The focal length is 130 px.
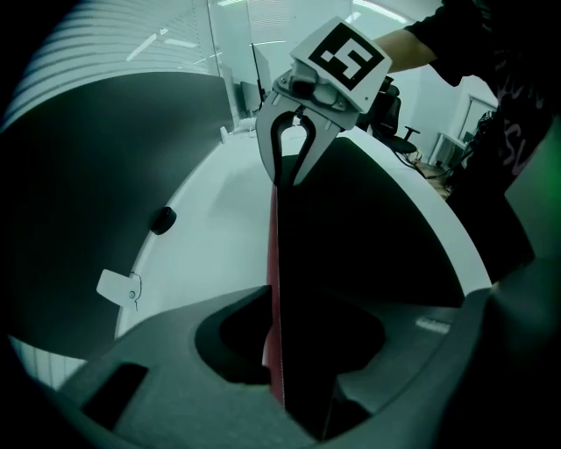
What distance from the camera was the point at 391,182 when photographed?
218 mm

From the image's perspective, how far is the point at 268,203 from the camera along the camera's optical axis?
0.201 meters

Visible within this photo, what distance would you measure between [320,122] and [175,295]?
0.862 feet

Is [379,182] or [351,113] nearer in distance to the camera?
[351,113]

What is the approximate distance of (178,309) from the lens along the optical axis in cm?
10.4

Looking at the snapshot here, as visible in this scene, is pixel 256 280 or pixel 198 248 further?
pixel 198 248

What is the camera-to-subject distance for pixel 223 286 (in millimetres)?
127

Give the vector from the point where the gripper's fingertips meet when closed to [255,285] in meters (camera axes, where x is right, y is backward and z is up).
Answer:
(-0.037, -0.017, -0.011)

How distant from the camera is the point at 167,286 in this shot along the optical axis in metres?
0.124

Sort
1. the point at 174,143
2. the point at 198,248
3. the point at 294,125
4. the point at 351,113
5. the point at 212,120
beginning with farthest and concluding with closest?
1. the point at 294,125
2. the point at 212,120
3. the point at 174,143
4. the point at 198,248
5. the point at 351,113

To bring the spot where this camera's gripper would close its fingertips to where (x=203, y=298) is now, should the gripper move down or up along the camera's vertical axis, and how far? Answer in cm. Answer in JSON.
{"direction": "down", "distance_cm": 2.8}

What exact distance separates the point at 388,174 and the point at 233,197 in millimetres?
323

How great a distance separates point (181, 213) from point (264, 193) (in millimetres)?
154

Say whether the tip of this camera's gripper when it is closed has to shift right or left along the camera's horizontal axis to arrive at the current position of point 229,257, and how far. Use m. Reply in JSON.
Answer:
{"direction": "left", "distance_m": 0.073}

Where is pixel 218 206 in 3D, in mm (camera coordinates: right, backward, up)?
(-108, -206, 28)

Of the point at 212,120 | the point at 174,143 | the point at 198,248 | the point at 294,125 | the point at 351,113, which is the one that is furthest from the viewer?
the point at 294,125

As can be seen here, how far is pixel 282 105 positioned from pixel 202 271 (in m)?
0.212

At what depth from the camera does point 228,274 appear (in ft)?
0.446

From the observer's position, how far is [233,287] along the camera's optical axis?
0.127 meters

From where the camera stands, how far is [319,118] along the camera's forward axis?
12.6cm

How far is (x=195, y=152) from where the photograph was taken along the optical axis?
280 millimetres

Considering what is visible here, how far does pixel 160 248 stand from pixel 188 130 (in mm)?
277

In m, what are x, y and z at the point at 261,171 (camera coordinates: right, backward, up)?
(-0.046, -0.265, 0.109)

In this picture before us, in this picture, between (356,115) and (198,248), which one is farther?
(198,248)

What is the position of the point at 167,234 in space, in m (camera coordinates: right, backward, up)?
(-0.188, -0.175, -0.019)

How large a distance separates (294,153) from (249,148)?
0.146 meters

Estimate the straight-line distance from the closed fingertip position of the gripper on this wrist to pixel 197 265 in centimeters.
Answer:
11.9
